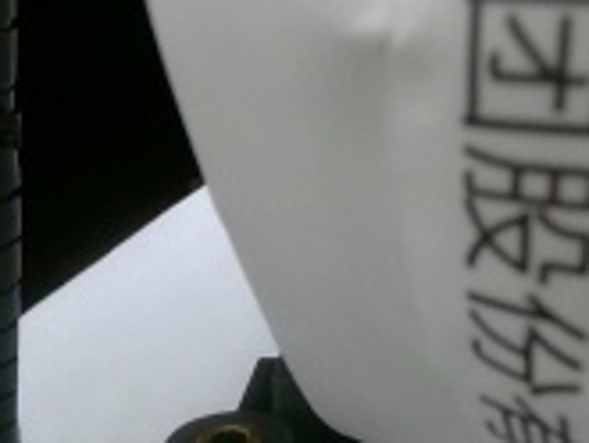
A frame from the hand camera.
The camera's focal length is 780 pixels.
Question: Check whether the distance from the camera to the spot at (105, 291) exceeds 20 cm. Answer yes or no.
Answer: yes

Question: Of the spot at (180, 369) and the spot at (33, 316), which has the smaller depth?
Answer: spot at (180, 369)

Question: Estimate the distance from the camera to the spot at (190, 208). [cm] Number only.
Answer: 43.1

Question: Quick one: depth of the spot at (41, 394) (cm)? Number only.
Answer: 37.6

